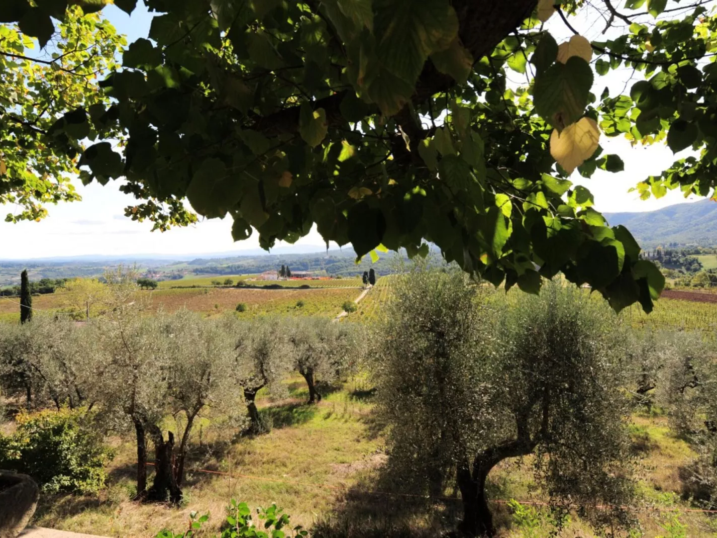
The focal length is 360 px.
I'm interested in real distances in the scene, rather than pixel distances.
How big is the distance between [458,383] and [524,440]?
2334mm

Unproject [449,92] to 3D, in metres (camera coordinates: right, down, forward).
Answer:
(0.59, -1.14, 2.35)

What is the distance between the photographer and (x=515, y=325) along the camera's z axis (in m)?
11.3

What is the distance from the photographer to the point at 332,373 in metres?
29.9

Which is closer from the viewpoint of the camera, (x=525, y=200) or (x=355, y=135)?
(x=525, y=200)

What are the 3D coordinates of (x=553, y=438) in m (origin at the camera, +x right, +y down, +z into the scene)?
(5.34, 4.64, 10.00)

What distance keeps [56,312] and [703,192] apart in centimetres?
4072

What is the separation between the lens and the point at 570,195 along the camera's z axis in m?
1.92

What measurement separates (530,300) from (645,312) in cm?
1124

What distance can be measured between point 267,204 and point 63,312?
1625 inches

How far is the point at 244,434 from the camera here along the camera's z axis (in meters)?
20.3

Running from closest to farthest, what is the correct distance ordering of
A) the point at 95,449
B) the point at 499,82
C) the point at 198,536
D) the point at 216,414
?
the point at 499,82, the point at 198,536, the point at 95,449, the point at 216,414

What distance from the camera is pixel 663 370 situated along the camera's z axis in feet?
68.6

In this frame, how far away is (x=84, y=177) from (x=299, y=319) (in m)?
33.6

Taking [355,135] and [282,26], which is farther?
[355,135]

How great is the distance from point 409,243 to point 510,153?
57.7 inches

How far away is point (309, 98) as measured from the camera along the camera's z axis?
5.18ft

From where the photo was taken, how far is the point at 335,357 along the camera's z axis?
3123cm

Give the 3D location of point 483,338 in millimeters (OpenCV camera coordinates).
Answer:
(3760, 2105, 10974)

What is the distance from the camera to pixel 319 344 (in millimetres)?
29676

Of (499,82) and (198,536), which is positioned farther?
(198,536)

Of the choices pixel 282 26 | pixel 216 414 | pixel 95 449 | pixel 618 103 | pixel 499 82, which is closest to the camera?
pixel 282 26

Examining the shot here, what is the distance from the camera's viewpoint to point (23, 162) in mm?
6003
